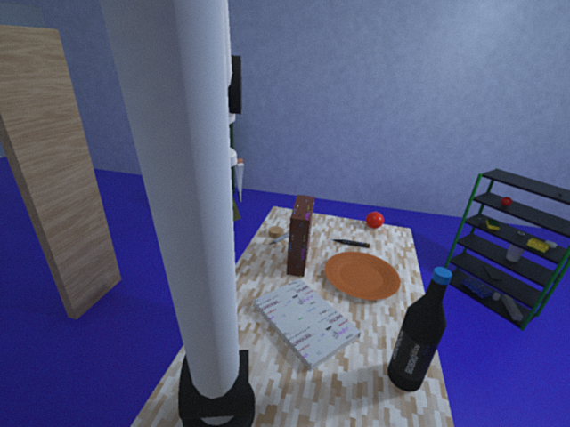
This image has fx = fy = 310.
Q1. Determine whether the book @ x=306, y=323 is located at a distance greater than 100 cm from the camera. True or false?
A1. false

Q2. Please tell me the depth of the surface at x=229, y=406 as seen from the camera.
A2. I'd estimate 51.9 cm.

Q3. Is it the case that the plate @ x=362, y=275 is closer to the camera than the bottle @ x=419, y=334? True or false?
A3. false

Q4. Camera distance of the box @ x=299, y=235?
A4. Roughly 92.1 cm.

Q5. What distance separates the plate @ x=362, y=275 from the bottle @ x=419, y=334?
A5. approx 41.6 cm

